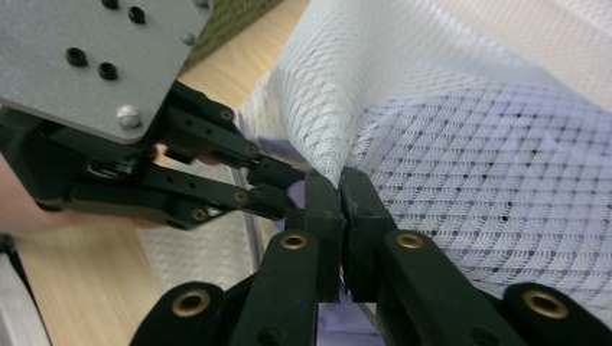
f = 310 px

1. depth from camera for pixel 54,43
Depth: 7.9 cm.
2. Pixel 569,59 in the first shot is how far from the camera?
The camera is 23.9 cm from pixel 569,59 in the first shot.
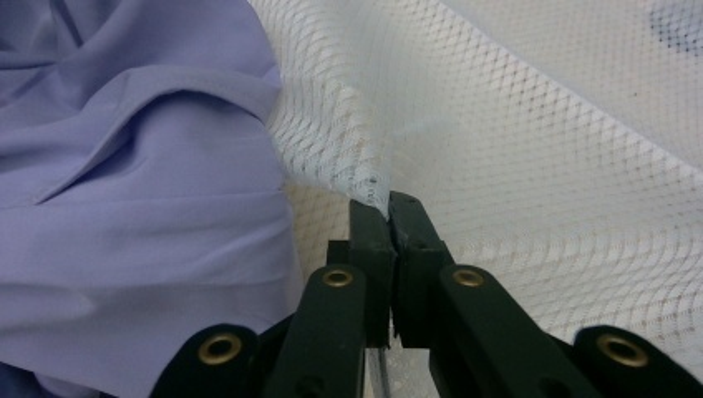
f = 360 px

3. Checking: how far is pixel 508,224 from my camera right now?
It's roughly 17.5 cm from the lens.
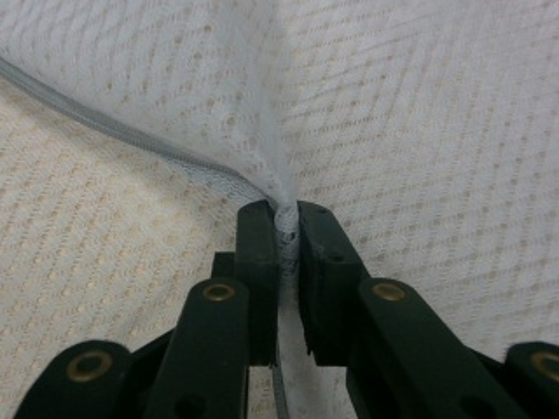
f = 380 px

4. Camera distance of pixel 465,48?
About 16.4 cm from the camera.
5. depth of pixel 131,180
Pixel 131,180 sits about 15.3 cm away.
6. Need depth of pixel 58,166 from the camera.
I'd say 15.2 cm.
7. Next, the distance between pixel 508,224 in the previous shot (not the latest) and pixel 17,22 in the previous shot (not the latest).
It comes to 29.2 cm.
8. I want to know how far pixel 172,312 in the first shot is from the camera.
5.4 cm, roughly.
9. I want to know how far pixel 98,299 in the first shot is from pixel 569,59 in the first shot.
About 39.4 cm apart.
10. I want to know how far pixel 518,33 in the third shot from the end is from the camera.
Maybe 25.6 cm.
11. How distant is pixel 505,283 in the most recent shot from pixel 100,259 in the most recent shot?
approx 15.5 cm
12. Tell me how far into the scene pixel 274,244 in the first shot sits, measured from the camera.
About 7.0 cm.
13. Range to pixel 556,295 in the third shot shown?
14.7 cm, roughly.
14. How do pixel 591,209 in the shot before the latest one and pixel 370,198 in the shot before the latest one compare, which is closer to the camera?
Pixel 370,198 in the shot before the latest one, it seems.
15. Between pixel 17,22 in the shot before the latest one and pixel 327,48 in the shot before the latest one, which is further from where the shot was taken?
Pixel 17,22 in the shot before the latest one is the more distant one.
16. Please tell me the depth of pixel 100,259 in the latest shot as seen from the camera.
Roughly 14.5 cm from the viewpoint.
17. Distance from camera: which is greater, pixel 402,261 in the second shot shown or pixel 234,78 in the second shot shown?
It's pixel 234,78 in the second shot shown.
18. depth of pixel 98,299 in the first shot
About 22.3 cm.
